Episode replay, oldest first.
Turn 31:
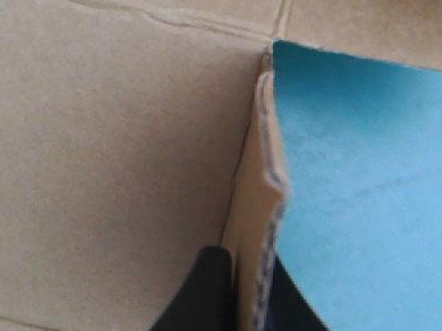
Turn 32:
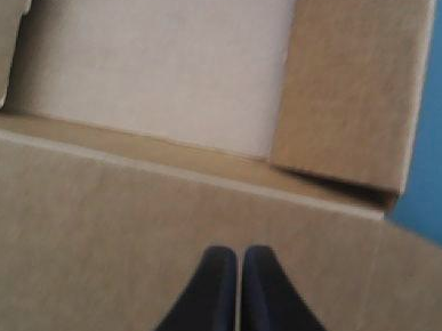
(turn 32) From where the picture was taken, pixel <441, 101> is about 32.9 cm away.
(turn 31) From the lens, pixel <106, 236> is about 20.4 cm away.
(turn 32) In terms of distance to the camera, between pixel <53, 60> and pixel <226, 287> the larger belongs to pixel <53, 60>.
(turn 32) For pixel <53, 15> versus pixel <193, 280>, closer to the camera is pixel <193, 280>.
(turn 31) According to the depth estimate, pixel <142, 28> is 20.3 cm from the camera.
